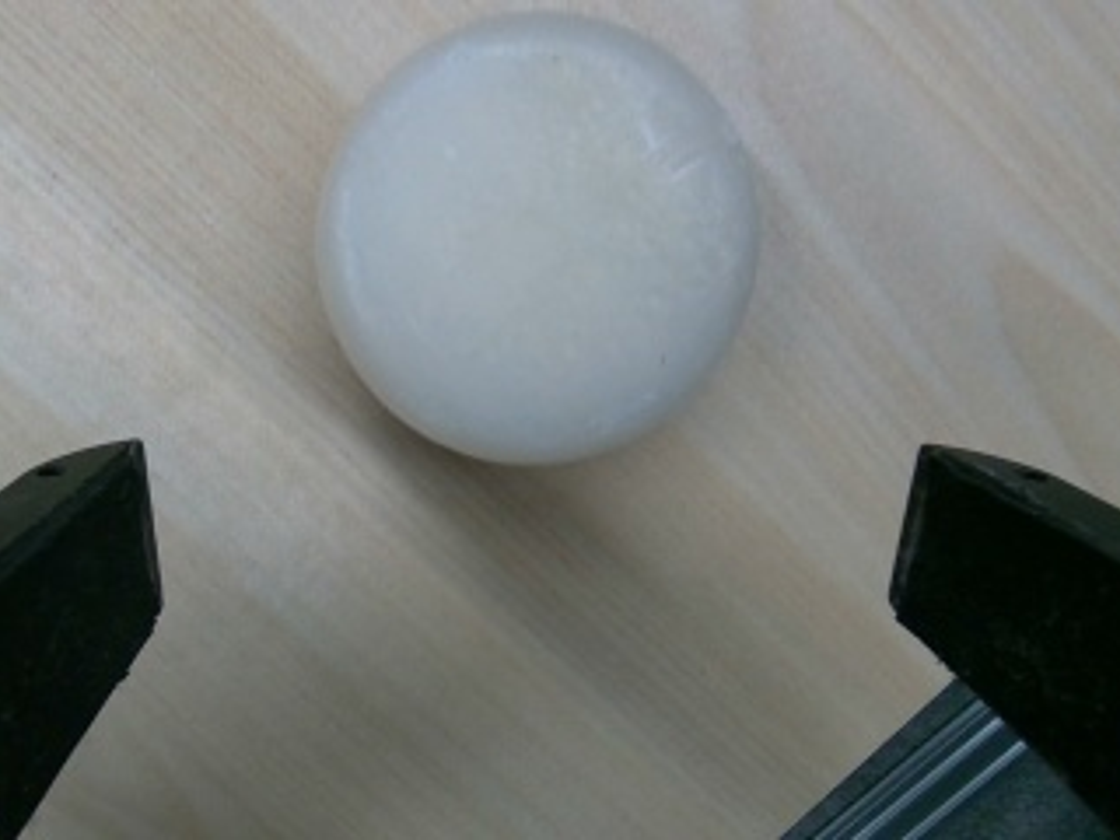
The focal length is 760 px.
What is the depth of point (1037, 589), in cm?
7.2
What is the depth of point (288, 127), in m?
0.137
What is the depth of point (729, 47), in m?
0.136
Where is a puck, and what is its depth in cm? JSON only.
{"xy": [537, 236], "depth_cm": 10.4}
